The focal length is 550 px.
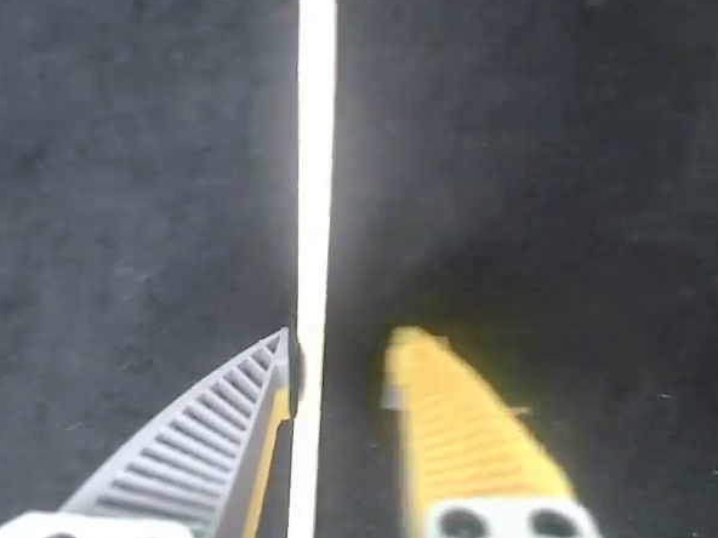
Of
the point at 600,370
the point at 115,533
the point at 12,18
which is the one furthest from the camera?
the point at 600,370

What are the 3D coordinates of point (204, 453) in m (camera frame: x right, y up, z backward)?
(-0.025, -0.030, -0.088)

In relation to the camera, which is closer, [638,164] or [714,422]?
[638,164]

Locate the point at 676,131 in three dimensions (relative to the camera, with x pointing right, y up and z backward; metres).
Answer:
(0.061, 0.027, -0.108)

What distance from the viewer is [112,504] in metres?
0.08

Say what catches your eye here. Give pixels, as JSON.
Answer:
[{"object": "chopstick", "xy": [314, 166]}]

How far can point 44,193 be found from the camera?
0.12m

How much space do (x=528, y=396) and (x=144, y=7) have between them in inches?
4.53

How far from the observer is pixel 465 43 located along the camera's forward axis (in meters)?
0.10

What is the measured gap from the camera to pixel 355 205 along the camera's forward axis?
0.12 m

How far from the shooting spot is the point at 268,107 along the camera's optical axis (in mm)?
108

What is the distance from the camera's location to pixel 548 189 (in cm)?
11.3

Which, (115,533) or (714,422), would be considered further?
(714,422)

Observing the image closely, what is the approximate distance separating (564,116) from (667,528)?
0.11 m

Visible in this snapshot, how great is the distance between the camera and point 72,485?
0.15 m

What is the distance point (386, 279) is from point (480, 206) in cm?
2.5

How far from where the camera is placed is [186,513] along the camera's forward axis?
0.08 m
